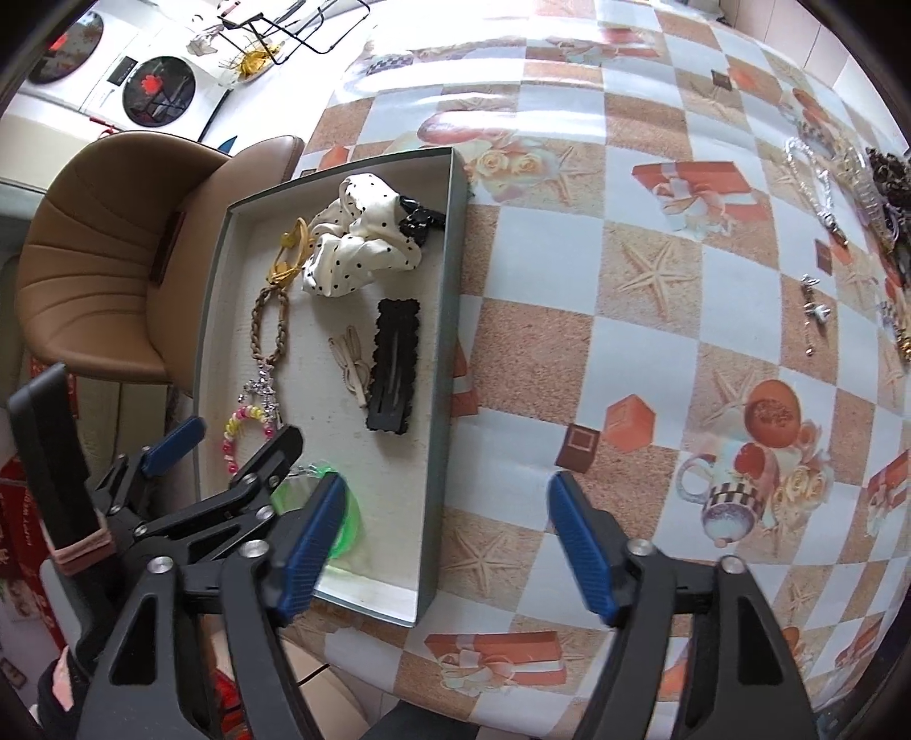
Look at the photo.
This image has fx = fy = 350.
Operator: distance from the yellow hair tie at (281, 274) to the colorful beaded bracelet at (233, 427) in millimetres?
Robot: 133 millimeters.
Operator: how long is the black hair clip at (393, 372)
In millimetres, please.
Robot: 79 millimeters.
